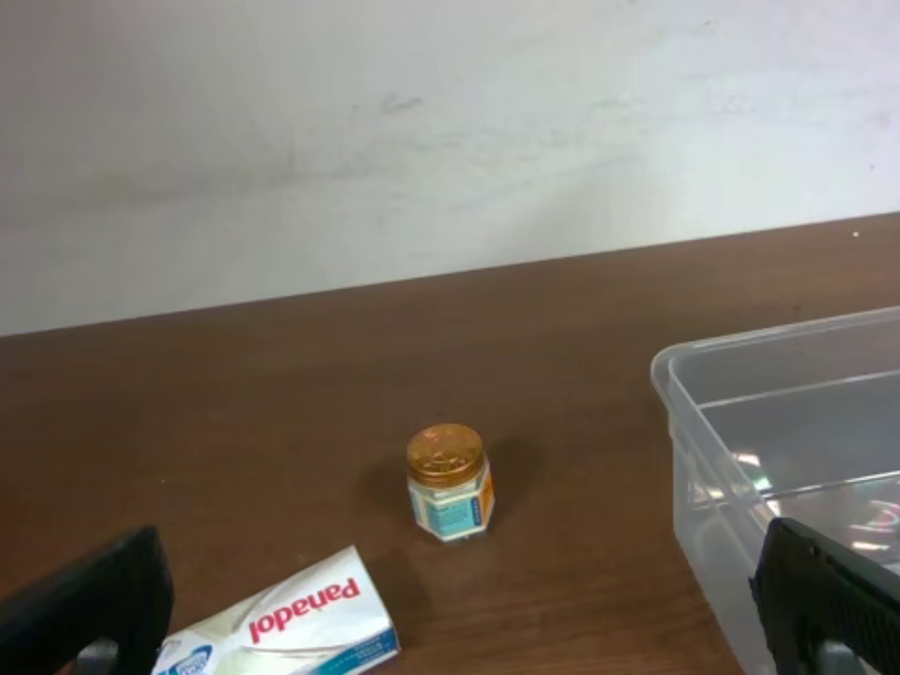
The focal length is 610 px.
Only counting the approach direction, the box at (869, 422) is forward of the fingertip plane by 17.7cm.
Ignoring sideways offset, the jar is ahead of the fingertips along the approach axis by 17.1cm.
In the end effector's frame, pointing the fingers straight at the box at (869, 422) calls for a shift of 19.7cm right and 9.4cm down.
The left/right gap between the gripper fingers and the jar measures 0.7cm left.
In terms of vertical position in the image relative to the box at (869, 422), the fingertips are further down.
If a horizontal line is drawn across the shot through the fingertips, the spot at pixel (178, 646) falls below it.
